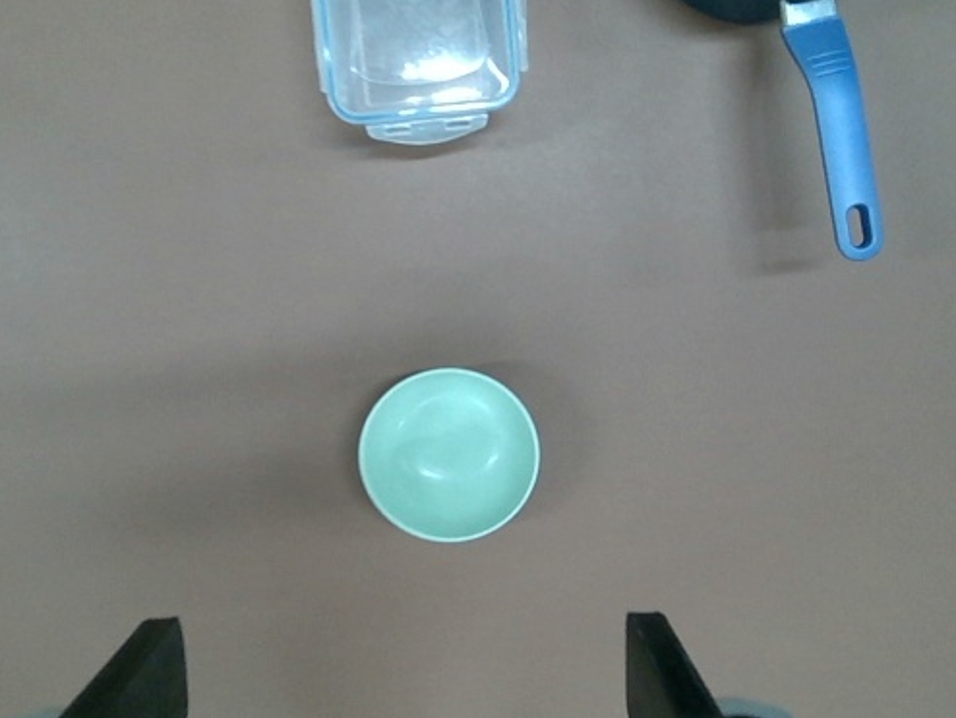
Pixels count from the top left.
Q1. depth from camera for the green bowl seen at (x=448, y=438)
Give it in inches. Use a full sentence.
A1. The depth of the green bowl seen at (x=448, y=438) is 23.5 inches.

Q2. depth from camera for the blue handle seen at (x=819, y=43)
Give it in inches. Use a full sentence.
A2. The depth of the blue handle seen at (x=819, y=43) is 18.8 inches.

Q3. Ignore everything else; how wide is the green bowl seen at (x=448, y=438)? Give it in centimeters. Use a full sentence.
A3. The estimated width of the green bowl seen at (x=448, y=438) is 13.7 centimeters.

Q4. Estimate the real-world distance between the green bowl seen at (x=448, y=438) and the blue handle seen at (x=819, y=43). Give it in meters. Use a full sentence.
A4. The real-world distance between the green bowl seen at (x=448, y=438) and the blue handle seen at (x=819, y=43) is approximately 0.379 meters.

